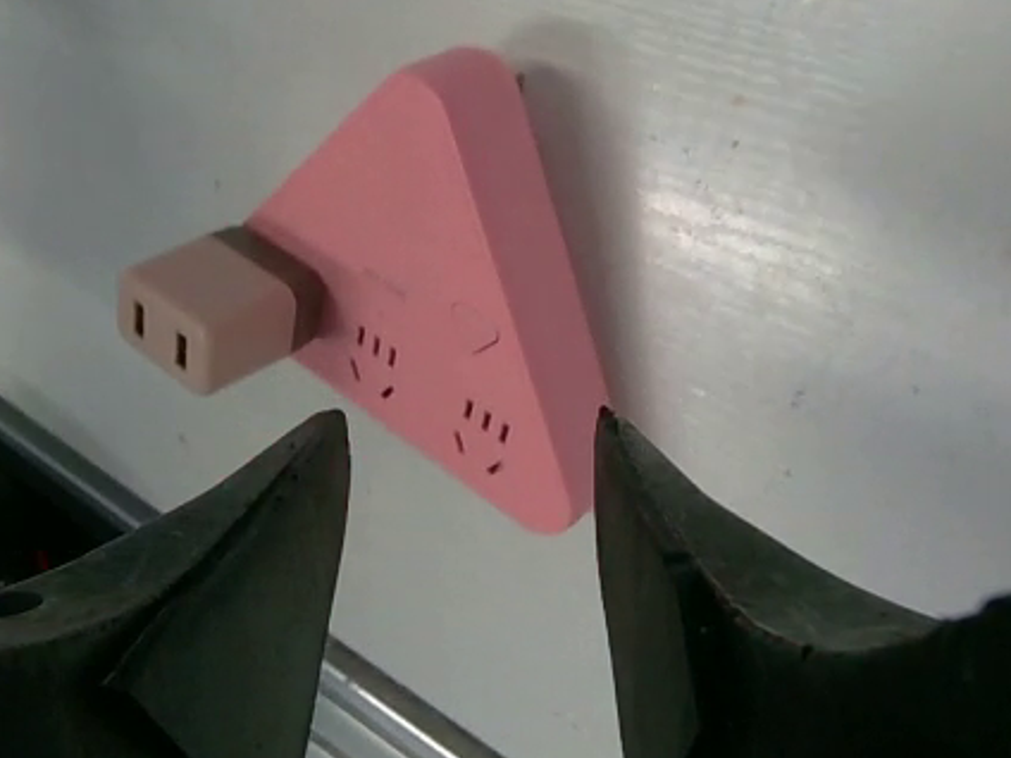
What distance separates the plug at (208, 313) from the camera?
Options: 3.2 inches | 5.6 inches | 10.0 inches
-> 10.0 inches
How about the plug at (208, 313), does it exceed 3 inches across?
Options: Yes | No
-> No
